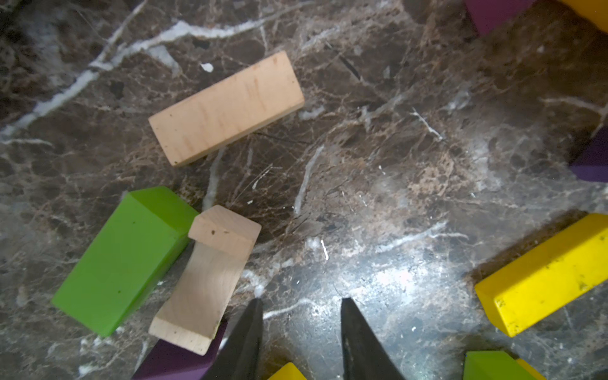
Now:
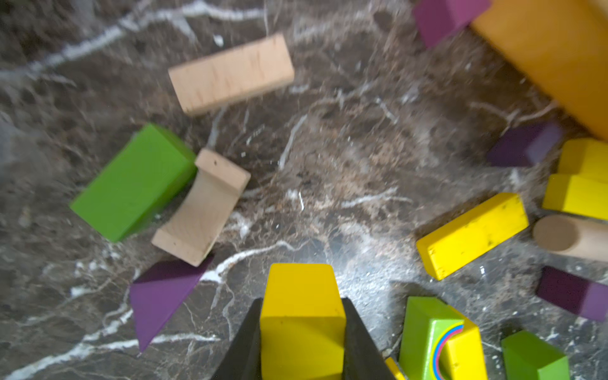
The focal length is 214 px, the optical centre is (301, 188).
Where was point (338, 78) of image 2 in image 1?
[361, 92]
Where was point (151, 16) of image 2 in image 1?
[126, 50]
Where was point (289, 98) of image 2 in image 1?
[301, 125]
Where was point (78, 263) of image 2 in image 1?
[82, 340]
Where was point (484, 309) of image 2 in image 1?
[569, 360]
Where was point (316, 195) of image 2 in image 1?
[342, 241]
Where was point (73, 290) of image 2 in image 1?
[81, 368]
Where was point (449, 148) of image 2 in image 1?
[516, 162]
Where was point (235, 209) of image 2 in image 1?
[245, 269]
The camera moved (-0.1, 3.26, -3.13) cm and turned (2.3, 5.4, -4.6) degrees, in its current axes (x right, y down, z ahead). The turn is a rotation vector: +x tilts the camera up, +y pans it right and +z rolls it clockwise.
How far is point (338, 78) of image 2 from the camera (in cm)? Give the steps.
Same point in image 1: (361, 92)
Lens distortion: small, but non-square pixels can throw off triangulation
Depth by eye ~ 15.9 cm
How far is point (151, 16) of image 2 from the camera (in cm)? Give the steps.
Same point in image 1: (126, 50)
Lens distortion: small, but non-square pixels can throw off triangulation
Depth by eye ~ 13.8 cm
